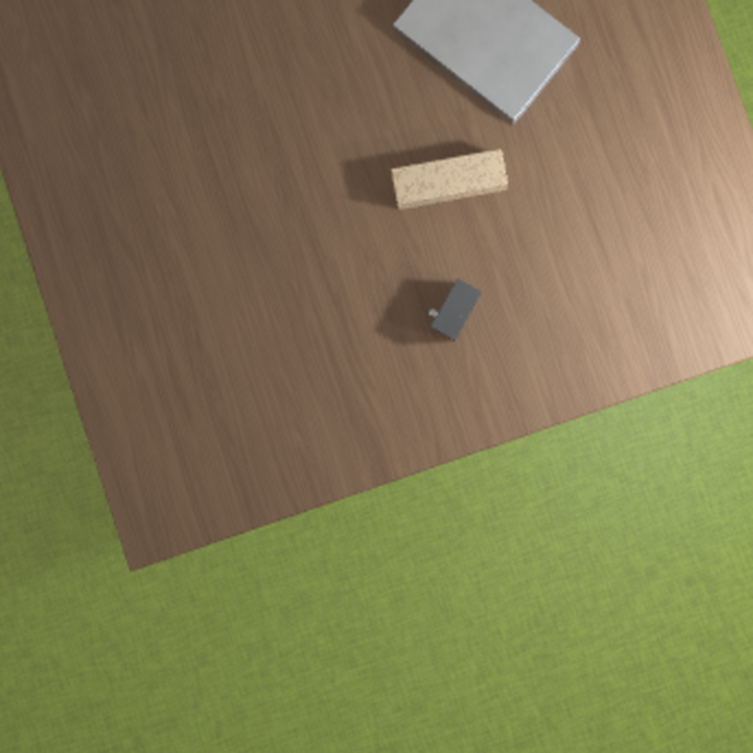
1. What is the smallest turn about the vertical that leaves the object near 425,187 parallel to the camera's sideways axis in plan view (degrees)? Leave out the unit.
10
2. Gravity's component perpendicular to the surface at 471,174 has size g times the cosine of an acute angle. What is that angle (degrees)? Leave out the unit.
0
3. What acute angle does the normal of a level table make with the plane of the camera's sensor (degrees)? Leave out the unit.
85
